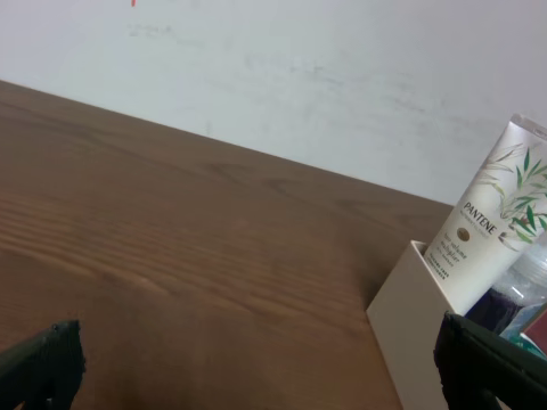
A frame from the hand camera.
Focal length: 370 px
The estimated depth of point (38, 339) from the camera is 7.7 cm.
From the lens, point (321, 25) is about 51.4 cm away.
Relative to the camera, point (337, 320) is deeper than point (501, 309) by 5.3 cm.
The estimated depth of point (354, 390) from the camera is 29.1 cm.
The Euclidean distance from point (350, 51) to point (354, 390) measures 43.9 cm.
A straight line from point (321, 25) to point (501, 309) would be 41.0 cm long.
From where the picture was taken, point (60, 261) is about 30.2 cm away.
Point (350, 51) is at a depth of 53.3 cm.
